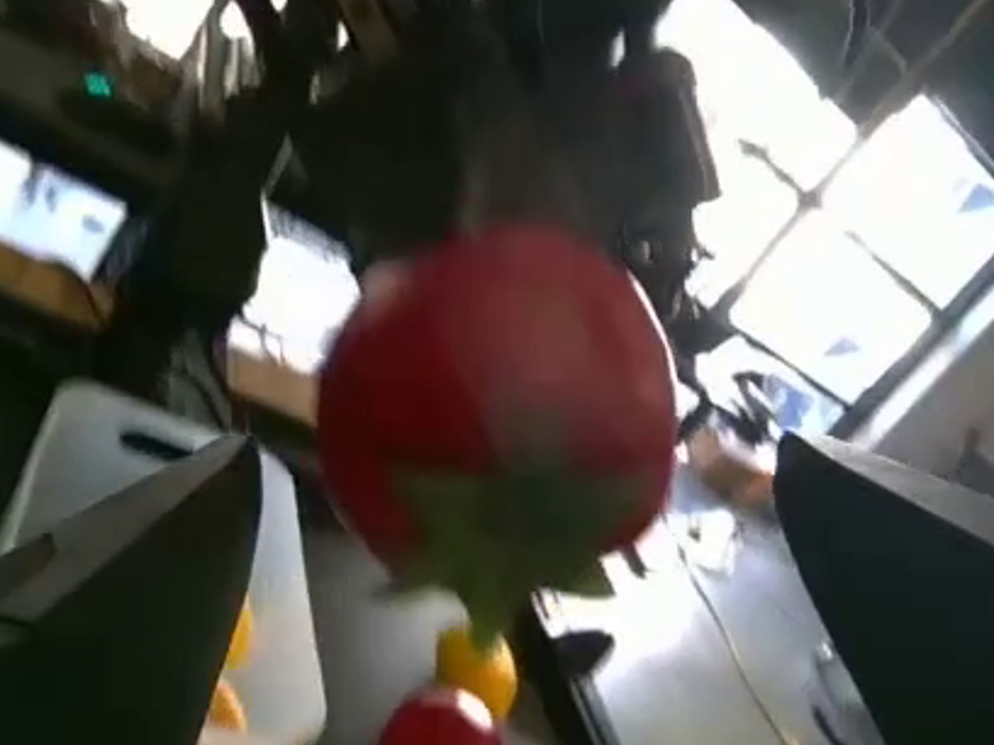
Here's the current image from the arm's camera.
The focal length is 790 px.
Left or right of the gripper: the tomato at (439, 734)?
Left
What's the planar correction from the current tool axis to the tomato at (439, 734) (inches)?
0.8 in left, 11.5 in down
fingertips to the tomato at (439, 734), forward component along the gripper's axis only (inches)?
About 8.7 in
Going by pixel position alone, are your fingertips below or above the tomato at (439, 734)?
Above
